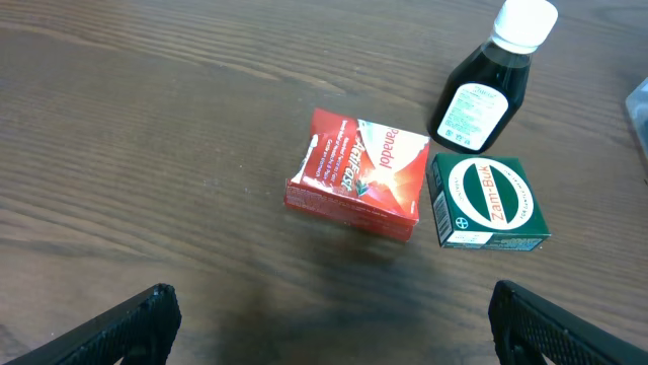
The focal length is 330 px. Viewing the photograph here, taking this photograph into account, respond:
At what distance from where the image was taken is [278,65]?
31.4cm

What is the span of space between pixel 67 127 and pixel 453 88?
294 mm

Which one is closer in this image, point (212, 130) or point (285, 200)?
point (285, 200)

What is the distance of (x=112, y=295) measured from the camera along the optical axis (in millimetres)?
187

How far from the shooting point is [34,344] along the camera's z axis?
0.560 ft

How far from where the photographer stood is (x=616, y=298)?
0.682 ft

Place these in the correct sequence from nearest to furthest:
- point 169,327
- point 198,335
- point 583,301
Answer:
point 169,327 → point 198,335 → point 583,301

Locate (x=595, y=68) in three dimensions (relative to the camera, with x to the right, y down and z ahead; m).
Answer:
(0.291, -0.124, 0.351)

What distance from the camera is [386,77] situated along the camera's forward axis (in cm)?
31.5

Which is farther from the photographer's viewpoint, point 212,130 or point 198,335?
point 212,130

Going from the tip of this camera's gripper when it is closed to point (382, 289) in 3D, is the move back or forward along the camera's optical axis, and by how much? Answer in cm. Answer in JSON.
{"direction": "forward", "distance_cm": 10.6}

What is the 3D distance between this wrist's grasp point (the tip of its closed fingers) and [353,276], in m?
0.113

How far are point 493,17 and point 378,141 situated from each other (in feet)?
0.973

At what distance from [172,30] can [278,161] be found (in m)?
0.202

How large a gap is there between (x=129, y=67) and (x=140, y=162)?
0.379ft

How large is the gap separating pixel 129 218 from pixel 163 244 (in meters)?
0.032

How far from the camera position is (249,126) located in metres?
0.267

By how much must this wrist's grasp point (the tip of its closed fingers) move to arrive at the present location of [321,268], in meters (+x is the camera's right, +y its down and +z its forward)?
(-0.002, 0.019, 0.110)

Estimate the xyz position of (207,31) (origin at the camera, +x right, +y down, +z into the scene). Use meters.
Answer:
(-0.123, -0.155, 0.336)

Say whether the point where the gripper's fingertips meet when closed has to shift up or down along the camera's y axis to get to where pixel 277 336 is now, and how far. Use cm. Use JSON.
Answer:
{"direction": "down", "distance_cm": 5.1}

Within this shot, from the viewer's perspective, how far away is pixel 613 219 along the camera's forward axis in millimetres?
242

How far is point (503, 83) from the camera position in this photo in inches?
8.36

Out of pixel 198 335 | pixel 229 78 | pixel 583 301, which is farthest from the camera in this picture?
pixel 229 78

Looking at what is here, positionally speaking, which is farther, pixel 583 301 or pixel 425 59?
pixel 425 59

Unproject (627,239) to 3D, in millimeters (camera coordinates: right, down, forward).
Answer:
(216, 41, 233)

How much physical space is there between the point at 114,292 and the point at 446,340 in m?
0.192

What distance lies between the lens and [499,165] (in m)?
0.231
